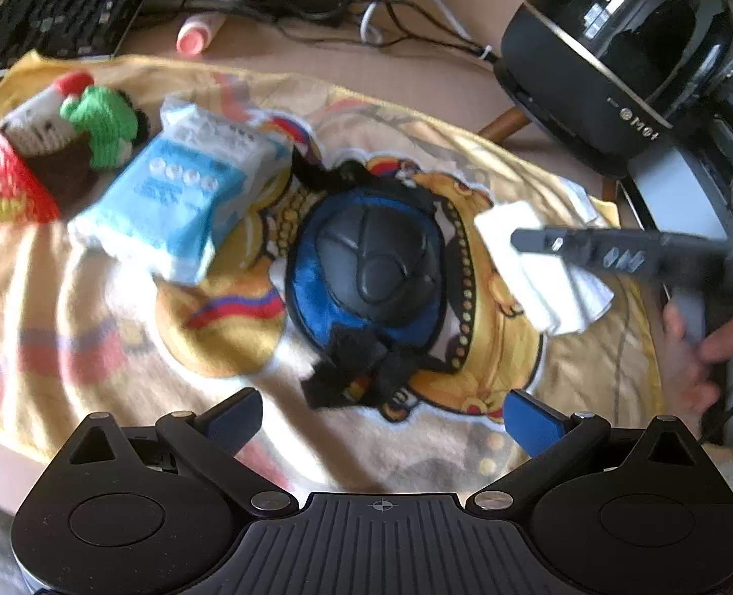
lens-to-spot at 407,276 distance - 8 inches
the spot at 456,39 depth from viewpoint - 15 inches
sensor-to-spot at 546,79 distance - 11 inches
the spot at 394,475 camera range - 7 inches
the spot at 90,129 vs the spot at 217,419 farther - The spot at 90,129
